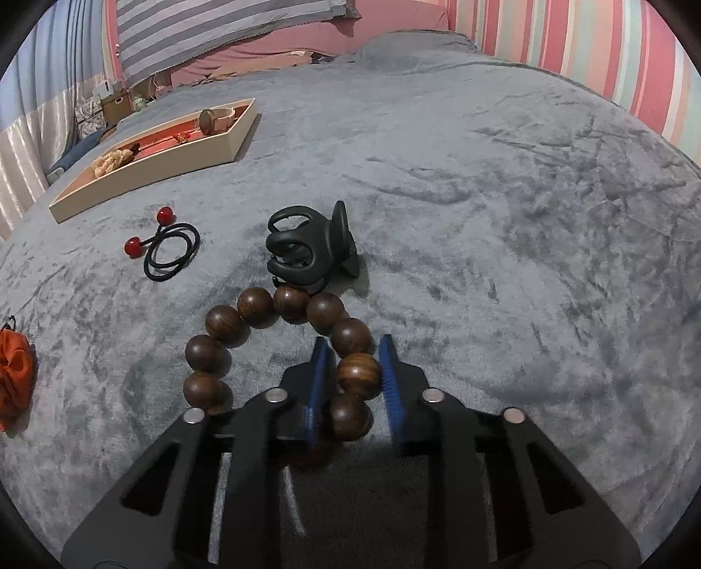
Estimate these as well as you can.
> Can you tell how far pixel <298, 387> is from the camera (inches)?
roughly 3.3 in
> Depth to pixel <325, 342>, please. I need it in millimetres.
roughly 113 mm
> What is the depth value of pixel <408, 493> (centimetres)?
roughly 7.7 cm
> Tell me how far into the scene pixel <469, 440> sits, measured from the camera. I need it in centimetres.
roughly 5.7 cm
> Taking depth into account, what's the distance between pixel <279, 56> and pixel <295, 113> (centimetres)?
roughly 146.9 cm
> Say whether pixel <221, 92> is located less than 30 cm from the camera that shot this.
no
